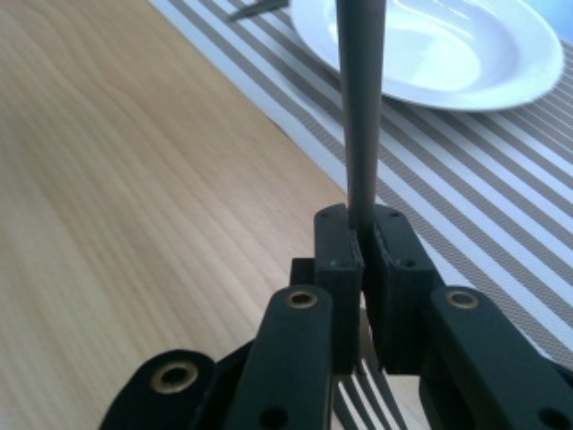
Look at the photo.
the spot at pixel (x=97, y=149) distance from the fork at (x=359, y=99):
22.6 cm.
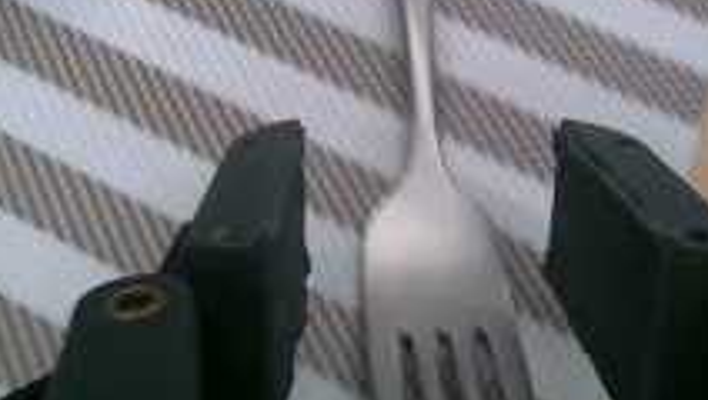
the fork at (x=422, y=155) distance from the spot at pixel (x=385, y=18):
2.9 cm.
